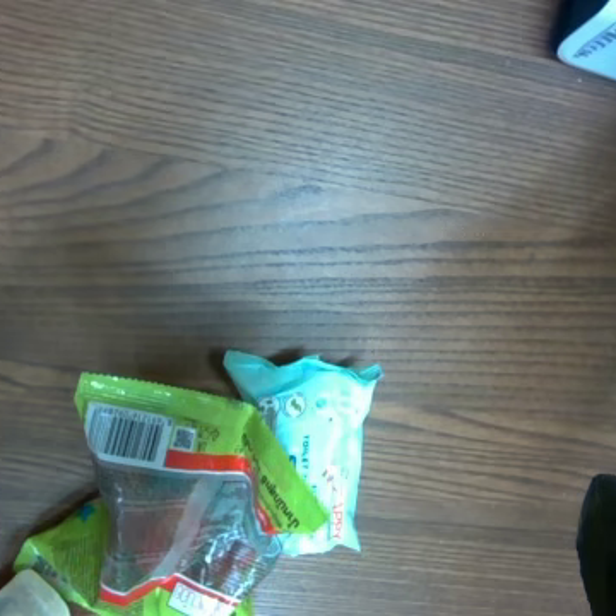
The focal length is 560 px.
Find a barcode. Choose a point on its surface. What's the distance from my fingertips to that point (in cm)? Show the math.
Where the fingertips would meet: pixel (272, 506), depth ≈ 9.5 cm
Barcode: pixel (129, 433), depth ≈ 24.5 cm
Ahead = object depth − fingertip depth = 24.5 − 9.5 = 15.0 cm
Right of the fingertips ≈ -6.5 cm
Down from the fingertips ≈ 2.1 cm
Straight-line distance = √(ahead² + right² + down²) = √(15.0² + (-6.5)² + 2.1²) = 16.5 cm
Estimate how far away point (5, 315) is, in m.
0.301
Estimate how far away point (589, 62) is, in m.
0.319
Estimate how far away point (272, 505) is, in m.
0.255
